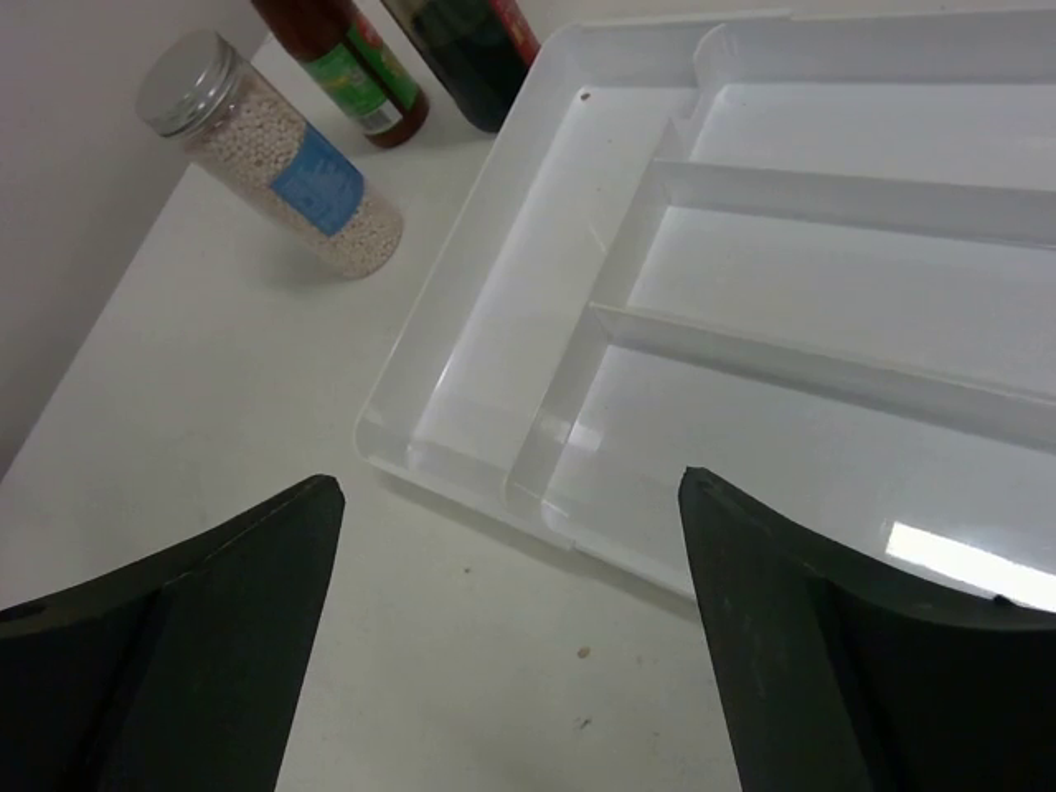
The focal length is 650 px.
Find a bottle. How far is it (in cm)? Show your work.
Position in the image: (324, 33)
Endpoints: (317, 82), (373, 30)
Size in pixels = sqrt((373 - 317)^2 + (82 - 30)^2) = 76 px
Real size ≈ 4.8 cm
Distance = focal length * real size / size in pixels = 650 * 4.8 / 76 = 41.1 cm
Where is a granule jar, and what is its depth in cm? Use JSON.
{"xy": [203, 99], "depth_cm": 30.7}
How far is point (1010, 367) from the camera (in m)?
0.242
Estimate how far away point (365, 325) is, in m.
0.410
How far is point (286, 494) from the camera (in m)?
0.126
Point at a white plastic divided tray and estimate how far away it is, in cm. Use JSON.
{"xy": [749, 251], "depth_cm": 30.7}
